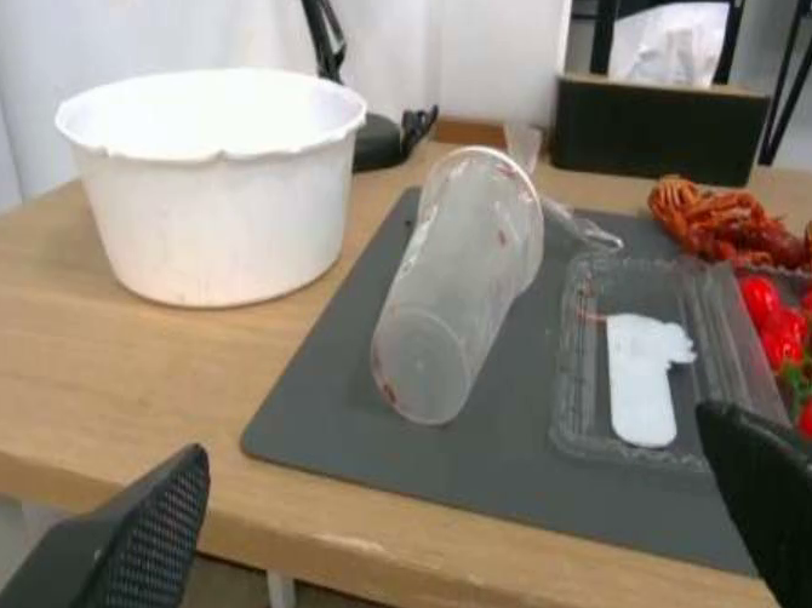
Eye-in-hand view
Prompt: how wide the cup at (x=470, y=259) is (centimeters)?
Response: Probably around 6.9 cm.

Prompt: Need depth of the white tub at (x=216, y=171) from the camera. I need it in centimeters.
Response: Approximately 36.6 cm.

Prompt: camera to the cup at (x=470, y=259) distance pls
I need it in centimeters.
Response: I'd estimate 32.9 cm.

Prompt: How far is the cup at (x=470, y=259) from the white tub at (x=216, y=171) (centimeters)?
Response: That's roughly 16.5 cm.

